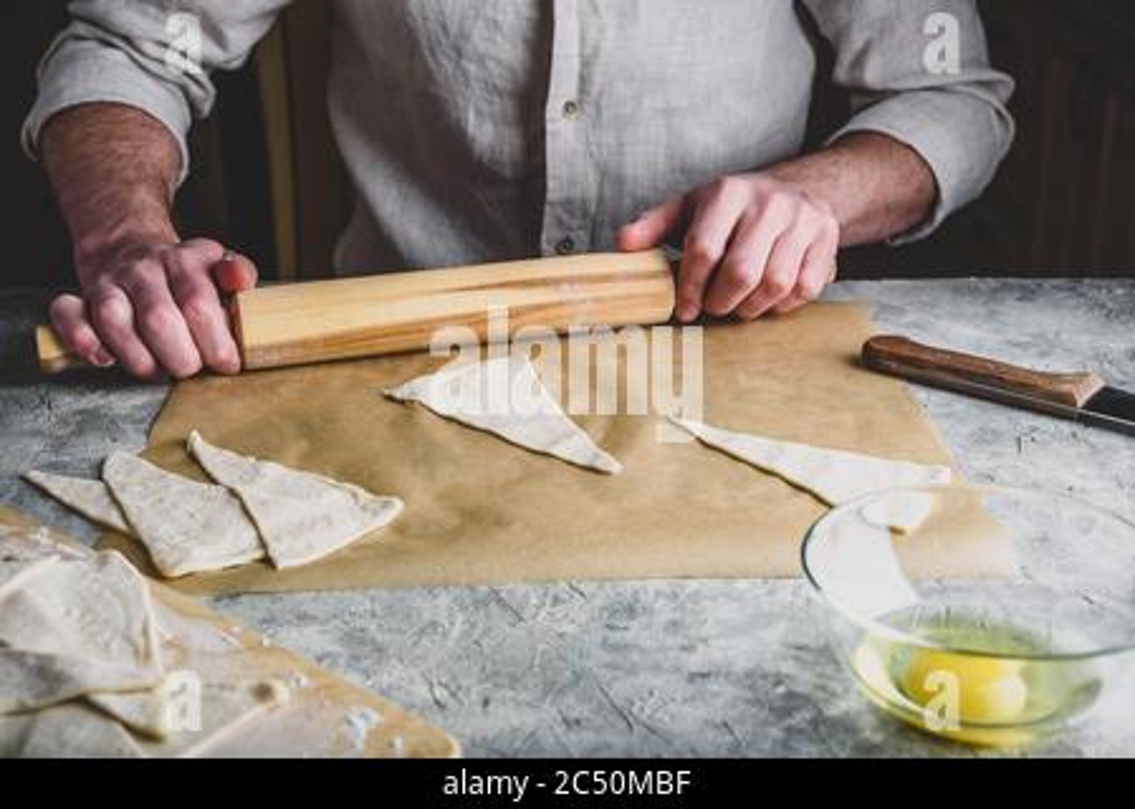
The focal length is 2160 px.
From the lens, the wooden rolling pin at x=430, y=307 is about 1.045 m away.
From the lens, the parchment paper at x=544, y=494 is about 0.913 m away.
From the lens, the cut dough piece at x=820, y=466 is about 0.929 m away.
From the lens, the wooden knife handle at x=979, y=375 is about 0.995 m away.
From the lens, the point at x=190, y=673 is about 0.789 m away.
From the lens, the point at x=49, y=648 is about 0.793 m away.
